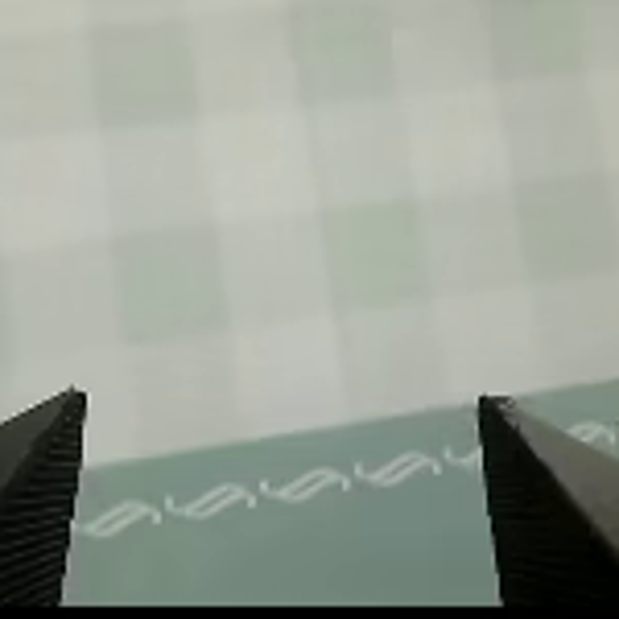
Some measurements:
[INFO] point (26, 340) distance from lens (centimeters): 35.7
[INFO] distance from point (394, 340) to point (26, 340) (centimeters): 13.5
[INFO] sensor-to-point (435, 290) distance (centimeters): 37.9
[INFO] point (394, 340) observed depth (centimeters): 37.5
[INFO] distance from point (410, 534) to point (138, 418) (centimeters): 10.8
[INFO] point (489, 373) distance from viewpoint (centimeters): 37.8
